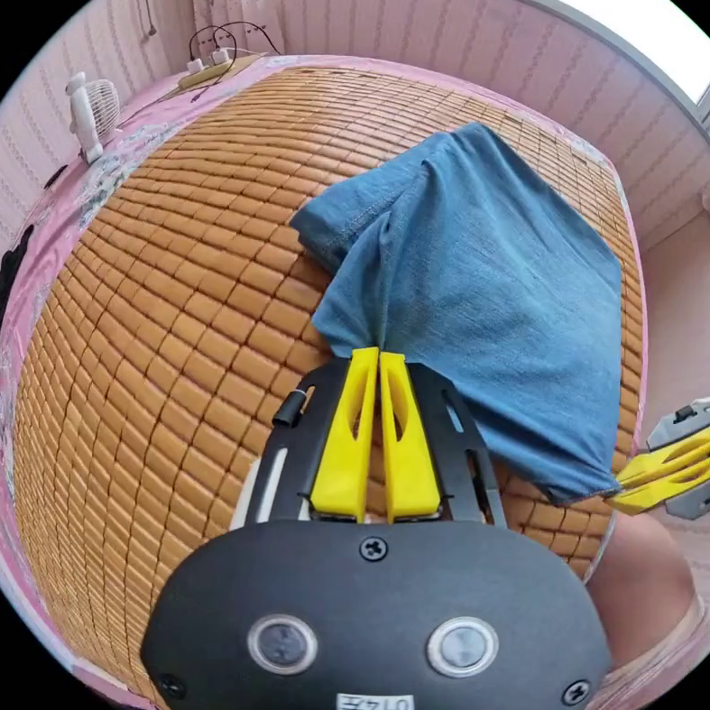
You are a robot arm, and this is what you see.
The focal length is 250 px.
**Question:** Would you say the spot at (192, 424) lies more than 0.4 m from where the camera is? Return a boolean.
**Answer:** False

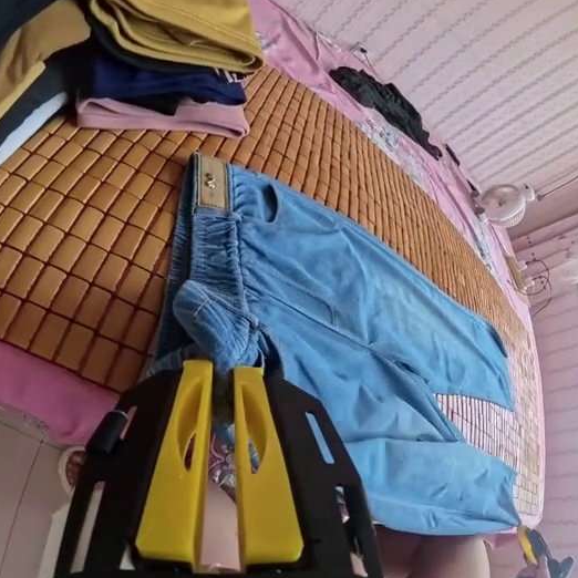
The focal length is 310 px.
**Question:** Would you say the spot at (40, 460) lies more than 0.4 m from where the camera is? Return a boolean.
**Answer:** True

